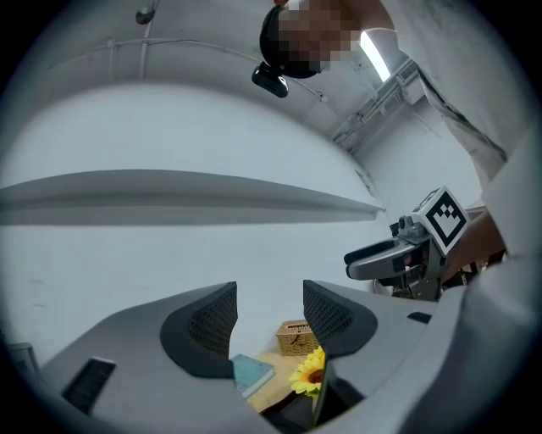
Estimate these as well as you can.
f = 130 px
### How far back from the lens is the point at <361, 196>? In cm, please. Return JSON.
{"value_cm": 128.2}

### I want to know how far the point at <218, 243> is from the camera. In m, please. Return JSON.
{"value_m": 0.501}

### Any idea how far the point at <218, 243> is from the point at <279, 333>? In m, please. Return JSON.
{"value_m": 0.426}

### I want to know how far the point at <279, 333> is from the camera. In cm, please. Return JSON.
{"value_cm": 38.0}

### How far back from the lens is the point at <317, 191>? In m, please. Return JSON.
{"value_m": 0.777}

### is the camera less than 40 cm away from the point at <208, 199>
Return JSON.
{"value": false}

